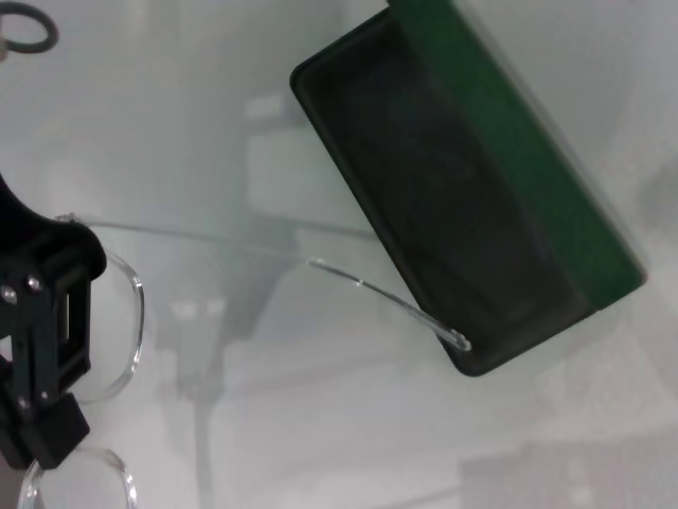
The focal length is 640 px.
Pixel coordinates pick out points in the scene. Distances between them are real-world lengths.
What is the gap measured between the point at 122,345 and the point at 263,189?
0.102m

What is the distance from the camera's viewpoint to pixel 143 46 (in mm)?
339

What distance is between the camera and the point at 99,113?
0.337m

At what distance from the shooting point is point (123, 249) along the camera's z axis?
0.321 m

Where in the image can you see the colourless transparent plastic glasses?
(118, 308)

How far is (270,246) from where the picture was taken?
30.7 centimetres

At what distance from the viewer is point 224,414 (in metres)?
0.298

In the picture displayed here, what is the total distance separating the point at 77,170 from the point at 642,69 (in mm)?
277

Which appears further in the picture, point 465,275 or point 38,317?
point 465,275

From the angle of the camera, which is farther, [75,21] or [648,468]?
[75,21]

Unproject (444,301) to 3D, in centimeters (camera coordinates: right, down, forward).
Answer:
(4.3, 2.0, 28.1)

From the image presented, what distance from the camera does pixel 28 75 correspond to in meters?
0.350

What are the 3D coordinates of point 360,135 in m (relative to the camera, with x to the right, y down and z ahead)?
(0.007, -0.056, 0.294)

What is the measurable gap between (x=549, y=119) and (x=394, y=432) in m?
0.156

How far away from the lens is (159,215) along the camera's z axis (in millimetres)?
320

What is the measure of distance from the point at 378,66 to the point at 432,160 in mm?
51

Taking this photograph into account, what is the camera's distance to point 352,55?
0.300 m
